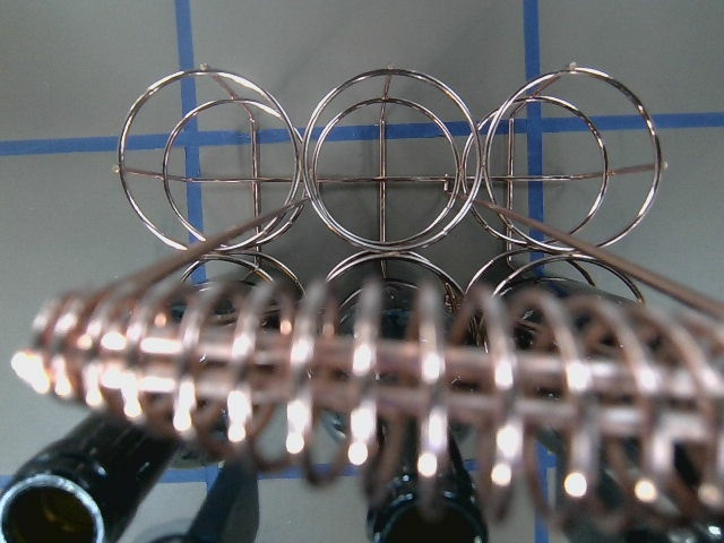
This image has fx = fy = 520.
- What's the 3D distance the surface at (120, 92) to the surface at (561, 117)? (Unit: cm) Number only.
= 30.1
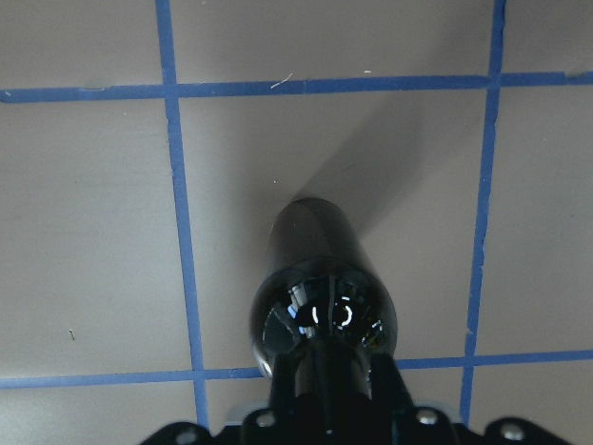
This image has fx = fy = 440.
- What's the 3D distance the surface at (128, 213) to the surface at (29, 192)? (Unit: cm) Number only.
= 7.6
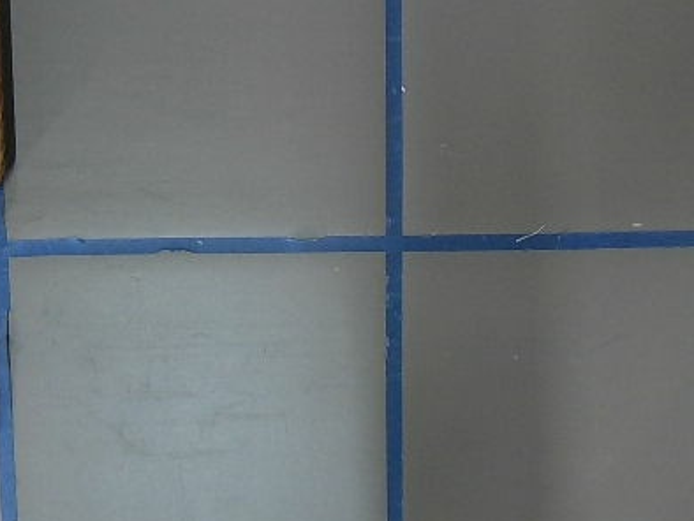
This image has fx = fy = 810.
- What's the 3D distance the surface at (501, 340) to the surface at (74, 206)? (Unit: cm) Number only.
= 27.2
